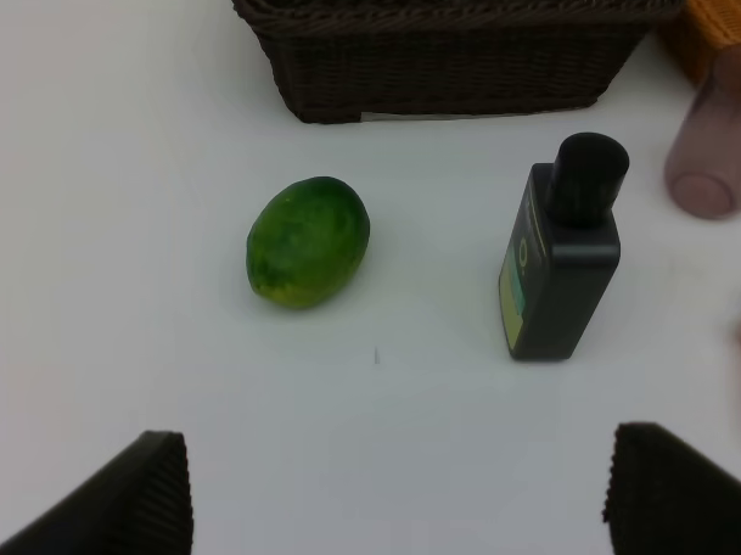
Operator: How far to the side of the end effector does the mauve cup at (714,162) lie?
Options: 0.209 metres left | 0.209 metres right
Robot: 0.209 metres right
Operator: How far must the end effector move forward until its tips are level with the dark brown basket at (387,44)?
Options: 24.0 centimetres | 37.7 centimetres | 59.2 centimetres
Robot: 37.7 centimetres
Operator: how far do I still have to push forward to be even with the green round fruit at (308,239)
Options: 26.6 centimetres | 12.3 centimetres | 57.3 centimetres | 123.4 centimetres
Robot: 26.6 centimetres
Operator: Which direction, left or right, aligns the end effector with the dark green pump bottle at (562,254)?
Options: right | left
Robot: right
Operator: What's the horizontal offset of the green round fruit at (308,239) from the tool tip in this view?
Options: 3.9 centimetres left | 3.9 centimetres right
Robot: 3.9 centimetres left
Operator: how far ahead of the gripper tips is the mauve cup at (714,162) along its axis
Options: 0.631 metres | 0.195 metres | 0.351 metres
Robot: 0.351 metres
